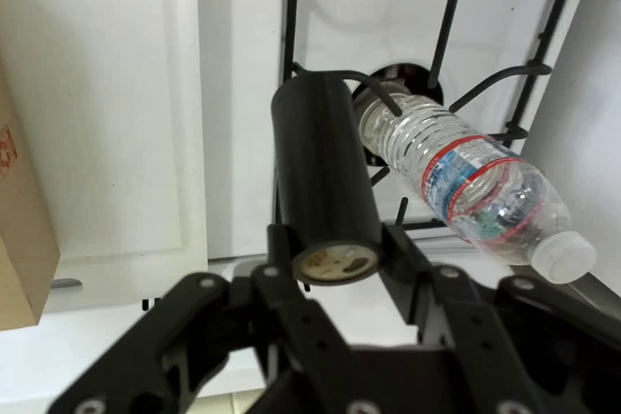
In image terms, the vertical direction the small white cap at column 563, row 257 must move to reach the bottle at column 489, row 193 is up.
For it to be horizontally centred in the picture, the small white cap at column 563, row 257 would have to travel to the left.
